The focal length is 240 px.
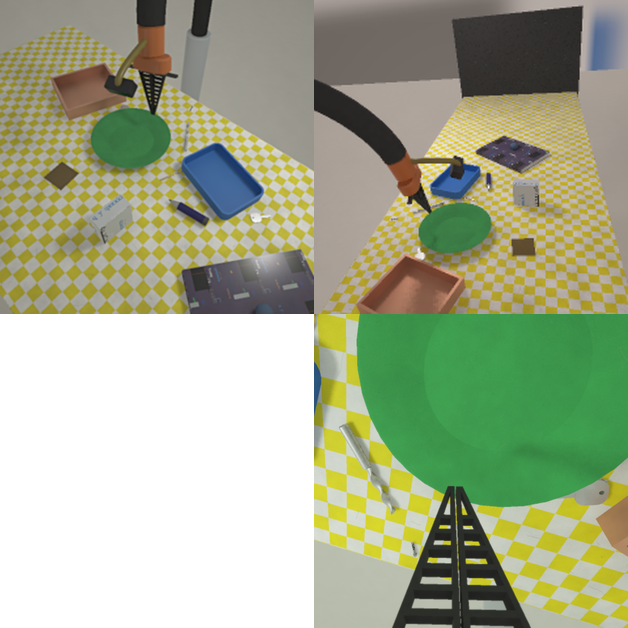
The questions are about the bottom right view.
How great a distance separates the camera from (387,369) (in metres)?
0.164

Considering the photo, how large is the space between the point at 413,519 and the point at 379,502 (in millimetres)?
41

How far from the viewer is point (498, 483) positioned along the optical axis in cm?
20.3

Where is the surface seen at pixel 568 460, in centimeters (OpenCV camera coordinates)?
(7.3, -0.8, 19.1)

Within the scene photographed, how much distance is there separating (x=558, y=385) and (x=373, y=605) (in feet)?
7.074

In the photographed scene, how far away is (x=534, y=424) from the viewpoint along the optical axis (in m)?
0.189

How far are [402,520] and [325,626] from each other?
8.630 feet

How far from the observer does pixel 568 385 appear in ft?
0.571

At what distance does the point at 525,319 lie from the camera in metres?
0.156

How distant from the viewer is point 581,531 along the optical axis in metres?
0.239

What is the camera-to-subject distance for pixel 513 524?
0.243 meters

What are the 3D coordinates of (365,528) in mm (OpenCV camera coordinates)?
(-125, 68, 264)

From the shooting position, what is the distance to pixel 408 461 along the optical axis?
0.192 meters

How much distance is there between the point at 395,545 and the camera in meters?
0.272

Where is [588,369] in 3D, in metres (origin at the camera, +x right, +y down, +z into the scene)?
(0.077, -0.068, 0.169)
